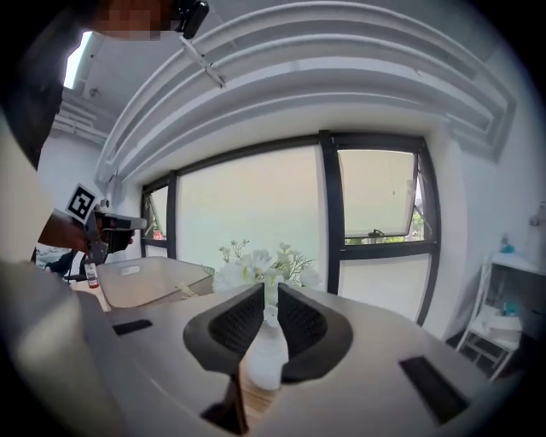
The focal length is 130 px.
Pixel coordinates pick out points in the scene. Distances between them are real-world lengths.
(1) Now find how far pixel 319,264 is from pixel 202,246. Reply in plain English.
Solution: Measured point to point, pixel 202,246 and pixel 319,264 are 108.8 centimetres apart.
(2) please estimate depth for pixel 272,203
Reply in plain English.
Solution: The camera's distance to pixel 272,203 comes out to 100.6 centimetres.
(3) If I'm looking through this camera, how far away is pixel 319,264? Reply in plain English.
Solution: The camera is separated from pixel 319,264 by 89.3 centimetres.
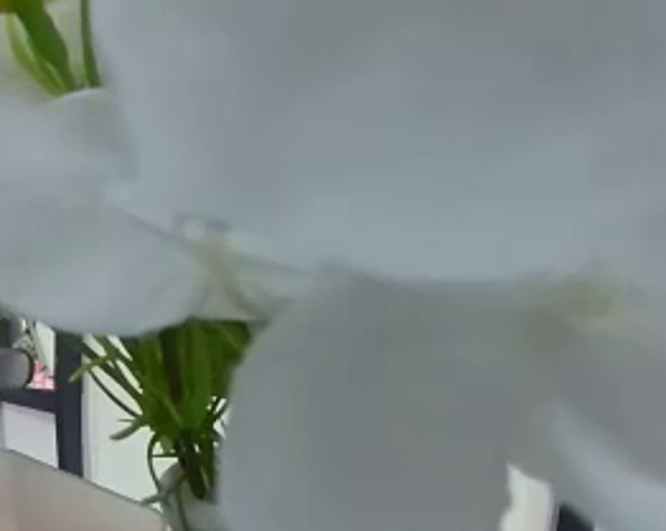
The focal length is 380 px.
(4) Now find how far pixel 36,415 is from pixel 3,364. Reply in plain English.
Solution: Measured point to point, pixel 3,364 and pixel 36,415 are 176.4 centimetres apart.
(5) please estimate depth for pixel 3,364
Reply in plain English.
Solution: The camera's distance to pixel 3,364 comes out to 18.5 centimetres.
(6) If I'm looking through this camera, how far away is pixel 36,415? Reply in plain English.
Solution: The camera is separated from pixel 36,415 by 138.2 centimetres.
